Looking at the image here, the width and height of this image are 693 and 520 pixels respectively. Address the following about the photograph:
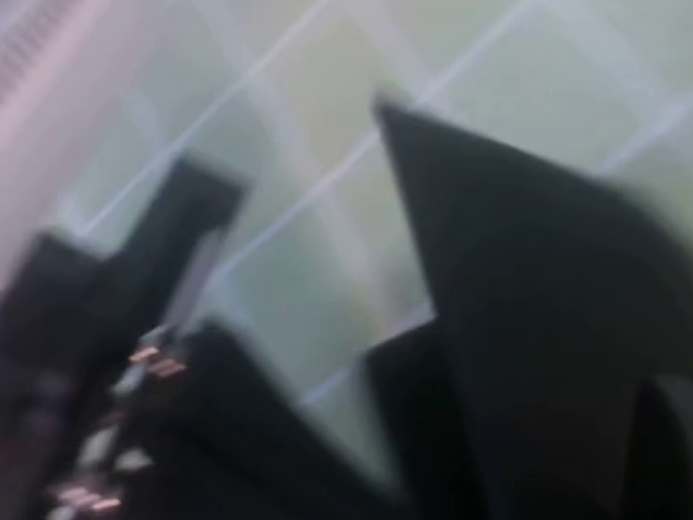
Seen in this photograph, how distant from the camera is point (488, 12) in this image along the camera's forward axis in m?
0.255

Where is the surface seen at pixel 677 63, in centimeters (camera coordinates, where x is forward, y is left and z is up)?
(22.4, -7.1, 4.2)

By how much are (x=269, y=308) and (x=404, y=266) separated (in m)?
0.041

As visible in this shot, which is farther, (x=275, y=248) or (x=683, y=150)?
(x=275, y=248)

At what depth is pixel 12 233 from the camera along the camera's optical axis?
150 millimetres

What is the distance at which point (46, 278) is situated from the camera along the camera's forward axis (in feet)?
0.583

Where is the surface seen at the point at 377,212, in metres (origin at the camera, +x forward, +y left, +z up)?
(0.259, -0.008, 0.012)

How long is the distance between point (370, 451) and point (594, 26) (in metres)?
0.112

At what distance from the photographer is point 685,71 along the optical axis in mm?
222

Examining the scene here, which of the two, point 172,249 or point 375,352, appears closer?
point 172,249

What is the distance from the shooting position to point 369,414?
24.5cm

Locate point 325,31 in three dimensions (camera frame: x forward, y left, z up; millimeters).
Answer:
(285, 6, 64)

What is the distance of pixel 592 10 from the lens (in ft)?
0.784

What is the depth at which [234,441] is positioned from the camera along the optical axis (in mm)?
195

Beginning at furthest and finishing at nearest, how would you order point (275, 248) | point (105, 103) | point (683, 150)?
point (275, 248) → point (683, 150) → point (105, 103)

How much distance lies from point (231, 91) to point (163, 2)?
50mm

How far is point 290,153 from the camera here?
0.281 m

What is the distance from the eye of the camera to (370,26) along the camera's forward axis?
27.6 cm

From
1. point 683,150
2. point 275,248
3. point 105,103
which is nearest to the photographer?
point 105,103

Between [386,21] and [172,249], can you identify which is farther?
[386,21]

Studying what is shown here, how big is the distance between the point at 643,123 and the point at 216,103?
13.0 centimetres

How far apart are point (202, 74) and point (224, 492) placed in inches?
6.10

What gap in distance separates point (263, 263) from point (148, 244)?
0.096 m
